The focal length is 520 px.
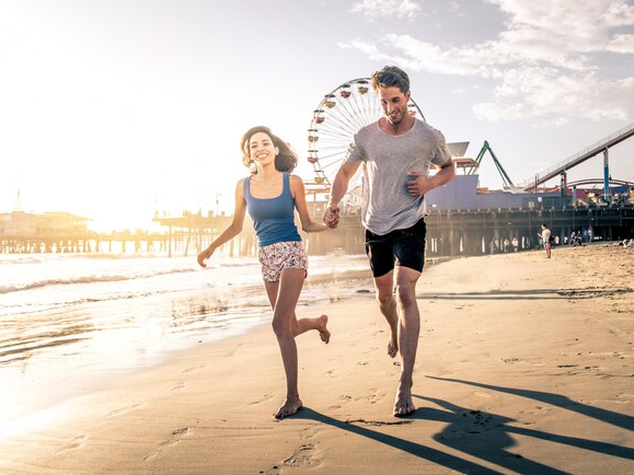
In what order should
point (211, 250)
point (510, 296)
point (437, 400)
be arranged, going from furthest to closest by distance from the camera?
1. point (510, 296)
2. point (211, 250)
3. point (437, 400)

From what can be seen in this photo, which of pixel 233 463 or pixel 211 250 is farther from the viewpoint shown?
pixel 211 250

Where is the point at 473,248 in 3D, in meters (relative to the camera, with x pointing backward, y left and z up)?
(-50.11, -14.92, -1.09)

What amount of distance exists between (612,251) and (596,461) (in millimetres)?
25073

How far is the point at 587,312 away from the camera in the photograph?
20.5 feet

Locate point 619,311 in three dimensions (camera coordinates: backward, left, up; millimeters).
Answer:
(-6143, -3518, -860)

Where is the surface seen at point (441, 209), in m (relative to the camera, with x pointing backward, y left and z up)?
(-57.82, -13.73, 3.08)

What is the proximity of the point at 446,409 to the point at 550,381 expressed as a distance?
2.82 ft

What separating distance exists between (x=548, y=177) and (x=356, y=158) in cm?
7186

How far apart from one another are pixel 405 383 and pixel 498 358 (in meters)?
1.46

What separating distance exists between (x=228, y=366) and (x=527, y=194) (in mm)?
64158

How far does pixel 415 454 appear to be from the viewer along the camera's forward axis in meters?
2.30

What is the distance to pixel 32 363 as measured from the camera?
17.1ft

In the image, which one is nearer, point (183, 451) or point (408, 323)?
point (183, 451)

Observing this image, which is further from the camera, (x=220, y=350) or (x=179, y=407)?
(x=220, y=350)

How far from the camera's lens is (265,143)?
3.53 metres

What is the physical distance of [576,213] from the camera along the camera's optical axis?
49.2 meters

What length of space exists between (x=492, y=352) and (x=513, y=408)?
1.55m

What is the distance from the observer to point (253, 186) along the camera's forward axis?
3.53 m

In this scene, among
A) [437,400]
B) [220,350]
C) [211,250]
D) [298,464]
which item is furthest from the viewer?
[220,350]

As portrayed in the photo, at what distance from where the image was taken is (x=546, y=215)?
1946 inches

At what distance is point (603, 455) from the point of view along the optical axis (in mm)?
2176

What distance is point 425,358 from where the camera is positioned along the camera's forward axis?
14.2ft
